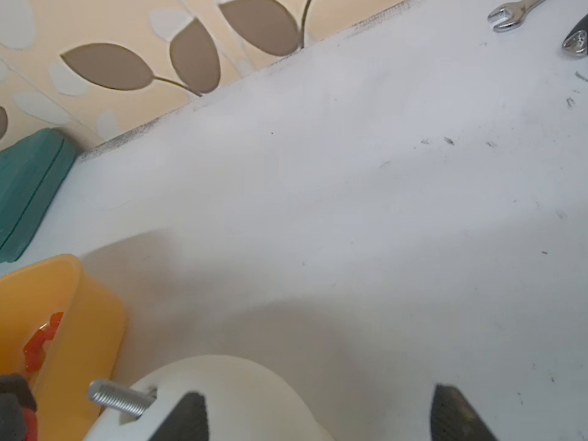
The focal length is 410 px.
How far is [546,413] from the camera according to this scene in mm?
199

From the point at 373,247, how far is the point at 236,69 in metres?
0.35

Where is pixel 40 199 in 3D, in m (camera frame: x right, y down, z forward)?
(-0.351, -0.029, 0.586)

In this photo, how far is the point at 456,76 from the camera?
0.34 metres

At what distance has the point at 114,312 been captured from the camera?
371 millimetres

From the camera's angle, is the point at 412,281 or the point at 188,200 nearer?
the point at 412,281

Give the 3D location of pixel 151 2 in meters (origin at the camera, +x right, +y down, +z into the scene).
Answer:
(-0.171, -0.246, 0.483)

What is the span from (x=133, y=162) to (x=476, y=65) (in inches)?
17.19

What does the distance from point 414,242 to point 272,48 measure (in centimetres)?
34.4

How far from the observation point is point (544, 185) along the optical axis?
0.25 metres

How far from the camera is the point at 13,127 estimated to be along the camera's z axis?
2.120 feet

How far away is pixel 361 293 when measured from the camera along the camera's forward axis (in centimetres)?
28.3

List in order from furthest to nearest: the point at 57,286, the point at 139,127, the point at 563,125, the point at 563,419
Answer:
the point at 139,127 → the point at 57,286 → the point at 563,125 → the point at 563,419

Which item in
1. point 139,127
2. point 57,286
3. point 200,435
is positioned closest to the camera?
point 200,435

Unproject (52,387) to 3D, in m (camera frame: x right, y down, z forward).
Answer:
(-0.167, 0.106, 0.304)

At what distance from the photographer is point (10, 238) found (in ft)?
1.80

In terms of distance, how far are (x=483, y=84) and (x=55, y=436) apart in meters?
0.40

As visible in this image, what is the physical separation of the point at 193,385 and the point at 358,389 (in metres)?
0.10

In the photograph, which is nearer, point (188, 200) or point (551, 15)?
point (551, 15)

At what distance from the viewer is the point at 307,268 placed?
1.040 feet

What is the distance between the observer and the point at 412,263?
0.27m

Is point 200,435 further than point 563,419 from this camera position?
No

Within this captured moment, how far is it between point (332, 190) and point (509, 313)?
0.536 feet
